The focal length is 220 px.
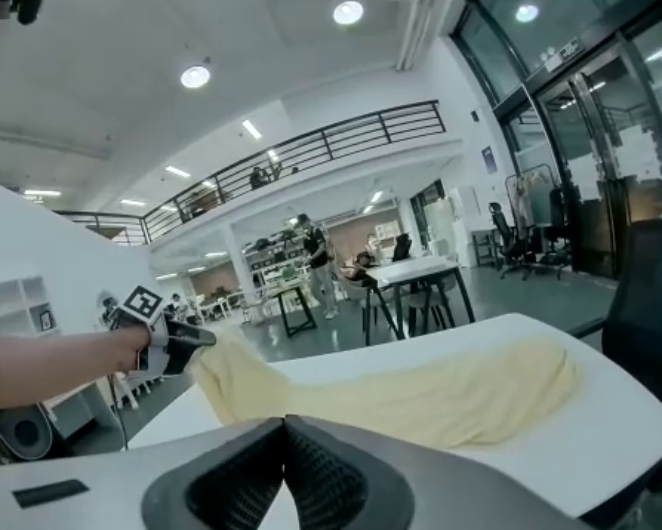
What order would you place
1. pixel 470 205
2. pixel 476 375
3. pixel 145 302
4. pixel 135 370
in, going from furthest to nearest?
pixel 470 205 > pixel 476 375 > pixel 145 302 > pixel 135 370

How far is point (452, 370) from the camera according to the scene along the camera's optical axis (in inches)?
18.47

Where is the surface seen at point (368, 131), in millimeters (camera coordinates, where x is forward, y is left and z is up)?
(4781, -880, 2946)

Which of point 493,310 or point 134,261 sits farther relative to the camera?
point 134,261

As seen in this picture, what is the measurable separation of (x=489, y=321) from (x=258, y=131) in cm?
775.4

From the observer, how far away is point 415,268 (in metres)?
1.958

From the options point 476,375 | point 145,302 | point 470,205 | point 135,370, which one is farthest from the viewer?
point 470,205

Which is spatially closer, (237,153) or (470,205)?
(470,205)

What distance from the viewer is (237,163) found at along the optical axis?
491.1 centimetres

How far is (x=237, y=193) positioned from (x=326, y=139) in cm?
243.8

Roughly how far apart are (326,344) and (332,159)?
3.875 metres

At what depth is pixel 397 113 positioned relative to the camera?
4.677 m

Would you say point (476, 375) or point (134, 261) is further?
point (134, 261)

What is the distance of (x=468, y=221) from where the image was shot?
456.1cm

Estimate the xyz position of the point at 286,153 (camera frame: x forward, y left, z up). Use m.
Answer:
(4.928, 0.931, 2.581)

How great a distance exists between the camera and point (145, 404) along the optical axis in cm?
183.7

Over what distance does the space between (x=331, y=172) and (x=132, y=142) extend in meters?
5.315

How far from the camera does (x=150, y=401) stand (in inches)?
74.98

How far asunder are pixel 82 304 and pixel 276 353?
2635 mm

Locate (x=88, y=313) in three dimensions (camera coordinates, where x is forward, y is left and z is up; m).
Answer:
(1.728, 2.941, -0.470)

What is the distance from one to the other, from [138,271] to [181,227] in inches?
80.65

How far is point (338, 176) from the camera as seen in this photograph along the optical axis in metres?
4.710

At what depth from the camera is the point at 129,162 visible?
15.630ft
